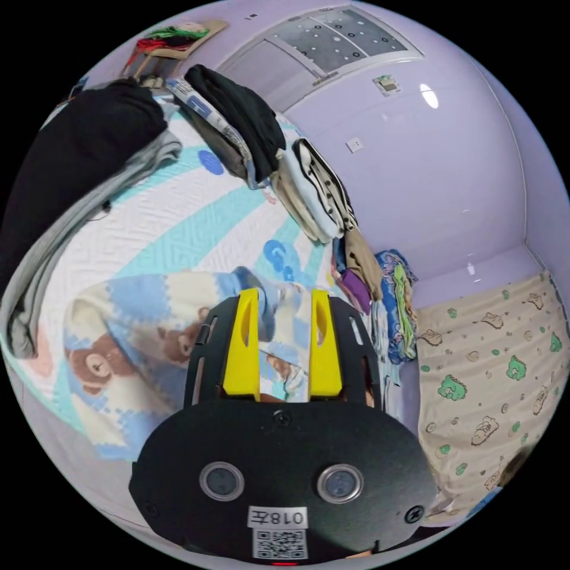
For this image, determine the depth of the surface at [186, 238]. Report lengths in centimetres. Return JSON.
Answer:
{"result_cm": 23.8}
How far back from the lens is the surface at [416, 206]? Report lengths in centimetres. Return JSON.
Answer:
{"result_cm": 127.8}
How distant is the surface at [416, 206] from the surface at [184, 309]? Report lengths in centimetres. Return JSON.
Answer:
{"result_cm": 202.9}
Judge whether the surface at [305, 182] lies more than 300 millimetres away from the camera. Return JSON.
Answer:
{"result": true}
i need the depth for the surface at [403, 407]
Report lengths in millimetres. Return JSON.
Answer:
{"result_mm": 1111}
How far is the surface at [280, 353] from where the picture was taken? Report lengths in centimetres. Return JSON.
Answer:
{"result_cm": 32.7}
